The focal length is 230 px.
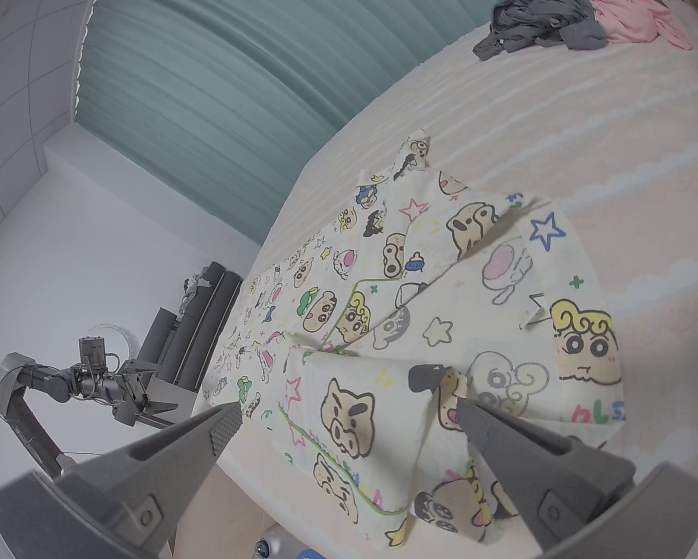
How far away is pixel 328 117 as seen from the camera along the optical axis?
1352mm

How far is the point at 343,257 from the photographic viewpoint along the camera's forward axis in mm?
305

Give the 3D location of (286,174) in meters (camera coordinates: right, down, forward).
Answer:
(-0.516, -0.875, 1.774)

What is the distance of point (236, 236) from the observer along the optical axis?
7.730 ft

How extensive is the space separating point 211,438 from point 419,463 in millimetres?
89

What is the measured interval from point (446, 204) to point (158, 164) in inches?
104.69

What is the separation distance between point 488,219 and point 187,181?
255.9 cm

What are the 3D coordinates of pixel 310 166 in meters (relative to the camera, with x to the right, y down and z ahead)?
(-0.192, -0.580, 1.101)

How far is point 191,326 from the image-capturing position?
1.722 meters

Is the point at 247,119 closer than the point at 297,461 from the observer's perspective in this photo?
No

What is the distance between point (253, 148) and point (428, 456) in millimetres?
2037

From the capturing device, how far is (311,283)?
33.6 cm

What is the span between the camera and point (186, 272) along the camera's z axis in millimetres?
2029

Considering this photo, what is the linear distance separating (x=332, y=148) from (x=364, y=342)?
3.239 ft

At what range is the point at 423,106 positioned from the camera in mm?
426

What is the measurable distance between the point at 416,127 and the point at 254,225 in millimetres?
2241

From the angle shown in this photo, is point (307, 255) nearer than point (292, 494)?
No

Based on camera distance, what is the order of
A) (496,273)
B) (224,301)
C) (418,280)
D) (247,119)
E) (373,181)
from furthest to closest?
(224,301) > (247,119) > (373,181) > (418,280) > (496,273)

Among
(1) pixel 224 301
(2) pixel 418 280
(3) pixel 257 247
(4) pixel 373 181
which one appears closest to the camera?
(2) pixel 418 280

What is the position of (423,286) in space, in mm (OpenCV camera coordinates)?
(59, 5, 176)

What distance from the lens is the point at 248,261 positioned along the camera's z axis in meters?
2.397

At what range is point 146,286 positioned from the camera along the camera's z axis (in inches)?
67.84

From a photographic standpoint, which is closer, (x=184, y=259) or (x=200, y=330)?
(x=200, y=330)
